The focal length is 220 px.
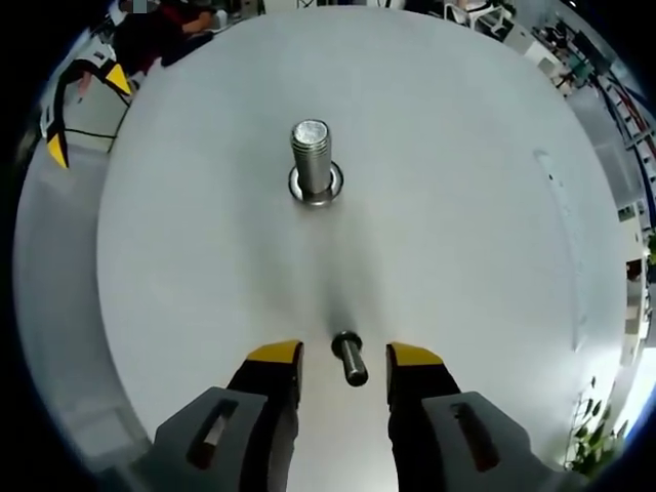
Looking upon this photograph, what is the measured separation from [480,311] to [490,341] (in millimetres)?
34

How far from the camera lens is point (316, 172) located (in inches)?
4.34

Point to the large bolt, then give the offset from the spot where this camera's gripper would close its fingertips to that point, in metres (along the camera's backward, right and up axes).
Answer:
(314, 161), offset (0.026, -0.014, 0.105)

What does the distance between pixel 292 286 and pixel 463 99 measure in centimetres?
28.2

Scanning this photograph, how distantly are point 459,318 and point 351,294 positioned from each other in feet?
0.294

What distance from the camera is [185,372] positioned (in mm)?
129

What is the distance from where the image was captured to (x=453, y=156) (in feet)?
0.546

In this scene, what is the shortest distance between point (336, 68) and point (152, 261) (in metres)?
0.273

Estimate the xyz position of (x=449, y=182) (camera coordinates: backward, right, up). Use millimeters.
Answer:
(-162, 97, 58)

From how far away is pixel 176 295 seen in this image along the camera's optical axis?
0.457 ft

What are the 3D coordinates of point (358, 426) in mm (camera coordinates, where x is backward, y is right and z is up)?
(-129, 18, -138)

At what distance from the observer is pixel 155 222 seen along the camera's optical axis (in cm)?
14.7

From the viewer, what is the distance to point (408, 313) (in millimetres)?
144

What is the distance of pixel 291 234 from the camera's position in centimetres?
15.0

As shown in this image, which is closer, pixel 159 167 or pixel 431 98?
pixel 159 167

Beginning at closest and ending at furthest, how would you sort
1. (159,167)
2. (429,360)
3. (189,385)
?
(429,360)
(189,385)
(159,167)

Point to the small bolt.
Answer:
(350, 360)

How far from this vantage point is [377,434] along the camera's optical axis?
128mm

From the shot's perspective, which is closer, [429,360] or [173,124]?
[429,360]
